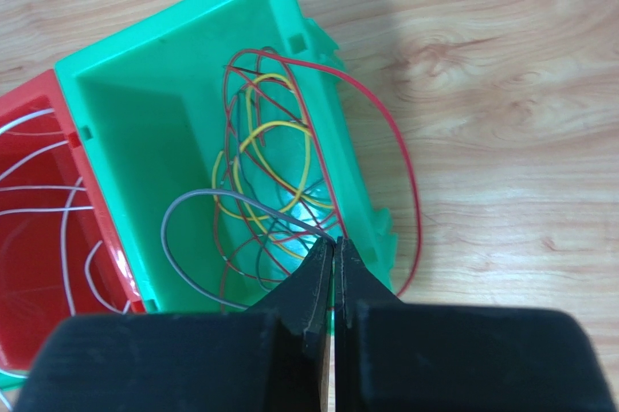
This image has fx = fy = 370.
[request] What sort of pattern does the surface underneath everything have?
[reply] It has a light brown wood-grain pattern with wavy lines and knots.
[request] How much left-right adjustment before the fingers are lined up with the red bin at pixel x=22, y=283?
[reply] left 0.200 m
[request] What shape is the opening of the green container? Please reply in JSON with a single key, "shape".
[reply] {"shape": "rectangular"}
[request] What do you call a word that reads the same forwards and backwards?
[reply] A palindrome
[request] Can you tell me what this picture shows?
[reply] A dark two-fingered gripper is holding a grey strand and a red strand over a green bin of tangled coloured wires, with a red bin of pale wires beside it on a wooden surface.
